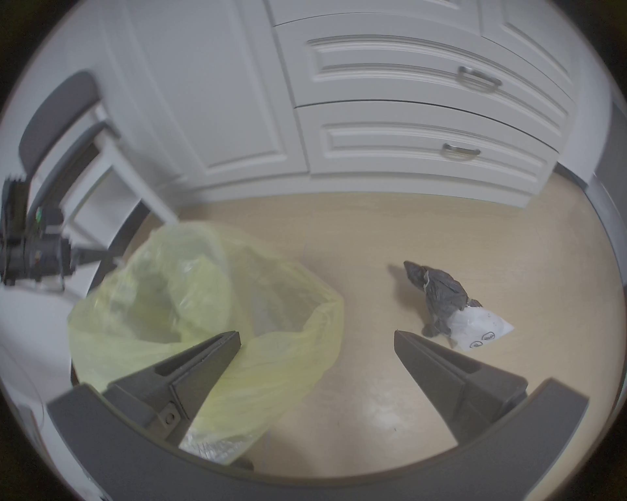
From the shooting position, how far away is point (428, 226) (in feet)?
1.279

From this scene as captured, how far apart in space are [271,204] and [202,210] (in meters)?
0.323

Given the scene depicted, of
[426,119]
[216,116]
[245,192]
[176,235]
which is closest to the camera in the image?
[176,235]

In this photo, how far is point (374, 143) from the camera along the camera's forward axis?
0.350 meters

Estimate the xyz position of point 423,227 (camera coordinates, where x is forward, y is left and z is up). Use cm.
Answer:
(39.1, -28.5, 6.0)

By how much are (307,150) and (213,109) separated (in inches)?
10.52

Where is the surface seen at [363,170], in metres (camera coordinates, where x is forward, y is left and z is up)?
(0.418, -0.134, 0.214)

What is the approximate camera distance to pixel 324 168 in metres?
0.435

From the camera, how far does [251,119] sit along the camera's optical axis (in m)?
0.332

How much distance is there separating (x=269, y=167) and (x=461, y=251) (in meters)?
0.561

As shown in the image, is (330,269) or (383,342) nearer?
(383,342)

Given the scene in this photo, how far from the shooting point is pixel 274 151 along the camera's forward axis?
0.407 m

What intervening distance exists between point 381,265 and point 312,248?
0.555 feet

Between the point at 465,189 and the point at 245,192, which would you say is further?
the point at 245,192

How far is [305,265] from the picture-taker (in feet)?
1.292

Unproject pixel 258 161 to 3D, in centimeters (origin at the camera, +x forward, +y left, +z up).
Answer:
(44.1, 15.8, 25.6)

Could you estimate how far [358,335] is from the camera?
292 millimetres

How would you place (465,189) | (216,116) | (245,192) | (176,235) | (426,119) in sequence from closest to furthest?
(176,235) < (426,119) < (216,116) < (465,189) < (245,192)

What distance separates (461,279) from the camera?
302 mm

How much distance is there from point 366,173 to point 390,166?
0.067 meters

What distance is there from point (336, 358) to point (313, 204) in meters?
0.411

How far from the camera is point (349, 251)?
393 millimetres
